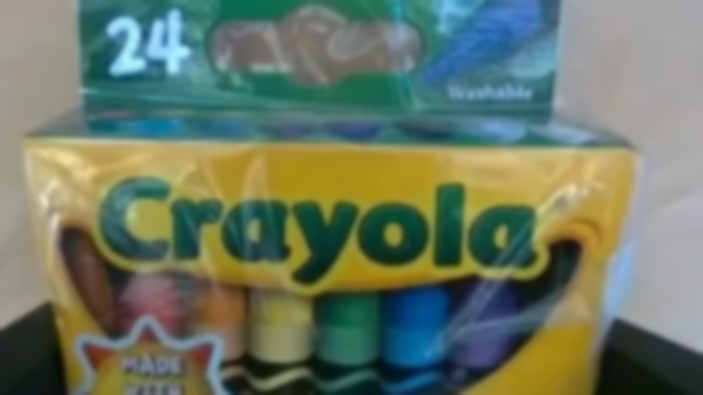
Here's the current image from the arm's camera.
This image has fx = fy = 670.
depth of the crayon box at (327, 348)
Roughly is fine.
Estimated at 8 centimeters.
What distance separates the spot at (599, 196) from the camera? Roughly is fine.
I'd estimate 8 centimeters.
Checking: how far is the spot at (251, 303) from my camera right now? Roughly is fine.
Estimated at 8 centimeters.
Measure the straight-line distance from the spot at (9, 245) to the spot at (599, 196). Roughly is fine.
My estimate is 9 centimeters.
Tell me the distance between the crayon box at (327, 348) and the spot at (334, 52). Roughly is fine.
4 centimeters
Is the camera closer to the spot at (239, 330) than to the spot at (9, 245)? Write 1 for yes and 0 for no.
1
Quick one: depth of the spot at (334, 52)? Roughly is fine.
9 centimeters, roughly.
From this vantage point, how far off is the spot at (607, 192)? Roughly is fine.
I'd estimate 8 centimeters.
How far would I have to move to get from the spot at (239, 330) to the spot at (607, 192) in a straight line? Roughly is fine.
My estimate is 4 centimeters.
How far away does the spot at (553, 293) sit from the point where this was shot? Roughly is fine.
Maybe 8 centimeters.
